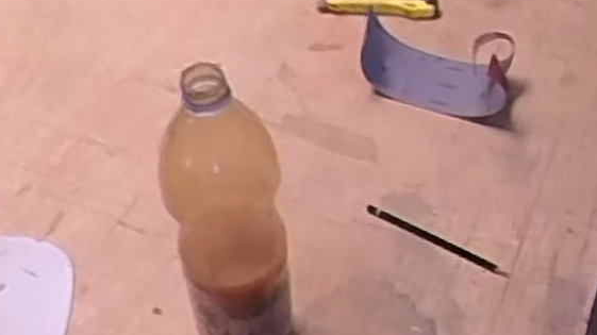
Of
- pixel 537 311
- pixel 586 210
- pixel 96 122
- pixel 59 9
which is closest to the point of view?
pixel 537 311

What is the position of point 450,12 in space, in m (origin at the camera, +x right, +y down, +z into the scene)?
(0.206, -0.210, 1.099)

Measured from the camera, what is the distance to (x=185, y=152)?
1.891 feet

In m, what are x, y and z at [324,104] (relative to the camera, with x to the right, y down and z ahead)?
(0.031, -0.076, 0.997)

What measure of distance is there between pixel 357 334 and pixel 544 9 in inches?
21.62

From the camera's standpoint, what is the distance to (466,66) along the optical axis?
39.70 inches

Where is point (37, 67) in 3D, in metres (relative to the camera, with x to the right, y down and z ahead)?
(-0.325, -0.126, 1.069)

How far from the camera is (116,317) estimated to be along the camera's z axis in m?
0.818

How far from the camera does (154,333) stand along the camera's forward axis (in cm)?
80.6

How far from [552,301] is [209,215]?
0.374 m

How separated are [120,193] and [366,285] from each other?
0.290 meters

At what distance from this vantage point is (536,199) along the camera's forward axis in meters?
0.875

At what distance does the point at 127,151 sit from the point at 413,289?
0.367 metres

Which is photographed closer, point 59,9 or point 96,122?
point 96,122

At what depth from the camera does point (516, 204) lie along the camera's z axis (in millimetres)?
874

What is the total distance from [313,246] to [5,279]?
0.461 m

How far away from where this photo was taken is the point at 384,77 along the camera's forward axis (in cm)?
101.5

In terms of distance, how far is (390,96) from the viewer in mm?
996

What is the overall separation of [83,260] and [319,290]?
23.8cm

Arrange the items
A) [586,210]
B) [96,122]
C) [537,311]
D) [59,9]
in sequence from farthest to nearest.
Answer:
[59,9], [96,122], [586,210], [537,311]

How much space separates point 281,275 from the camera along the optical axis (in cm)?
68.0

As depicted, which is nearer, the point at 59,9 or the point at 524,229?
the point at 524,229

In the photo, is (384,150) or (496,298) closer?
(496,298)
